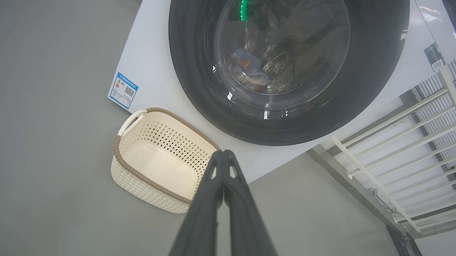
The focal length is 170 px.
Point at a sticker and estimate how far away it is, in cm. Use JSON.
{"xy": [124, 90], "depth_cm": 50.7}
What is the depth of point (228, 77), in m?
0.47
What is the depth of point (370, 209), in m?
1.48
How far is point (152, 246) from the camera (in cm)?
39.4
